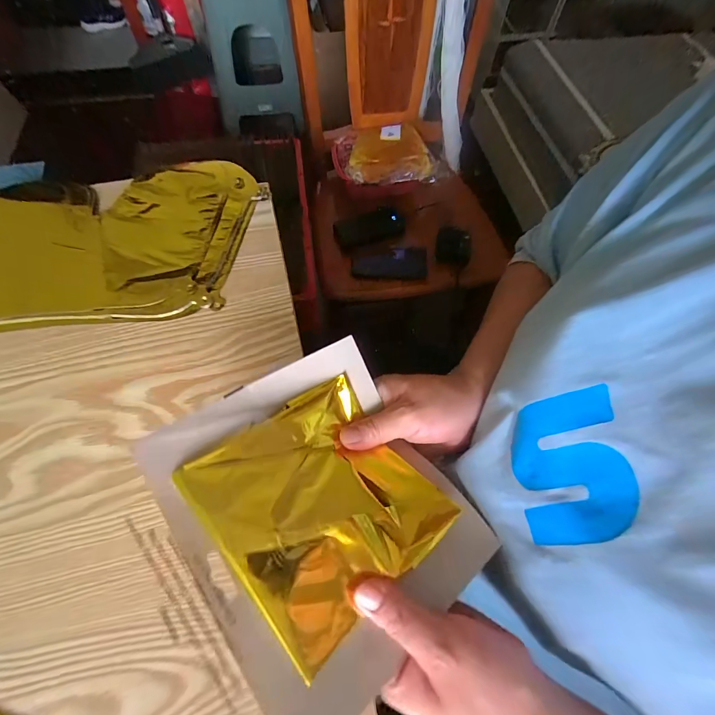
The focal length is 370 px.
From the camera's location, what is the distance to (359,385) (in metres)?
0.283

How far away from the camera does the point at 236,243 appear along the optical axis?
1.332ft

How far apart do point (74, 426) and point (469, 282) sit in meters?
0.791

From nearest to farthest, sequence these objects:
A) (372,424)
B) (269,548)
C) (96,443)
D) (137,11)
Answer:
(269,548) < (372,424) < (96,443) < (137,11)

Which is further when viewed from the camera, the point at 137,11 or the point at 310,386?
the point at 137,11

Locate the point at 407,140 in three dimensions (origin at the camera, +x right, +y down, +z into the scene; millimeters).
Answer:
(125, -539, 913)

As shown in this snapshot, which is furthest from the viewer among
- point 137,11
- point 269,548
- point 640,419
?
point 137,11

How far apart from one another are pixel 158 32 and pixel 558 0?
6.481 ft

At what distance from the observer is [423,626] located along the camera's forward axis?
194mm

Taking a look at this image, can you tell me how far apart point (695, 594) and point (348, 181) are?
2.886 ft

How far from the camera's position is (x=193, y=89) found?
1.847 metres

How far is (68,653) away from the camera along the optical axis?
0.253 meters

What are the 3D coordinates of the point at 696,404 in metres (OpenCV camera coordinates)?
(0.154, 0.021, 0.167)

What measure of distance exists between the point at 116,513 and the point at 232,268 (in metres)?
0.248

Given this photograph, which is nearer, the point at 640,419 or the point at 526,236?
the point at 640,419

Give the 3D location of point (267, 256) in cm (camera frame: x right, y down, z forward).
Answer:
(-9.8, -11.0, 39.9)

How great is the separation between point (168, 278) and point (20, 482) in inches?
8.43

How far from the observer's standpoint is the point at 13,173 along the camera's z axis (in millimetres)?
518

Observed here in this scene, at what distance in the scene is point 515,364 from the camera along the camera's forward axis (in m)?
0.256

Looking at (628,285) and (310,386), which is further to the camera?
(310,386)

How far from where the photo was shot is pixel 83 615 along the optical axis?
0.263 meters

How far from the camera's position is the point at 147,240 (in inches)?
15.70

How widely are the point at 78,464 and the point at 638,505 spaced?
0.389 m
